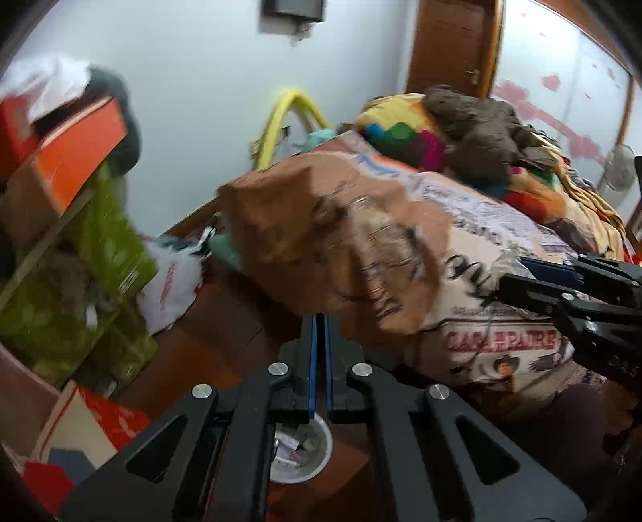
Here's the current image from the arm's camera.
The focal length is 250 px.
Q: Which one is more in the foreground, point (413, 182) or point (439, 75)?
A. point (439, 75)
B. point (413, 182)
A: B. point (413, 182)
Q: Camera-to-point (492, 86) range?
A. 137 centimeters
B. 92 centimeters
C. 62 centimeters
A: A. 137 centimeters
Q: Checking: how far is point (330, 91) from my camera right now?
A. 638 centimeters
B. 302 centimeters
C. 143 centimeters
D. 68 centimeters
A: C. 143 centimeters
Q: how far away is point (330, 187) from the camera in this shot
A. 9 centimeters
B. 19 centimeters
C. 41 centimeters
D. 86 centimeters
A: C. 41 centimeters
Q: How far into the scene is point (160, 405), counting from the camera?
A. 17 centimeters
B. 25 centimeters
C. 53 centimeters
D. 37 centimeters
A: C. 53 centimeters
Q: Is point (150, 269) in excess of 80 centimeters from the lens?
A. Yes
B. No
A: B. No
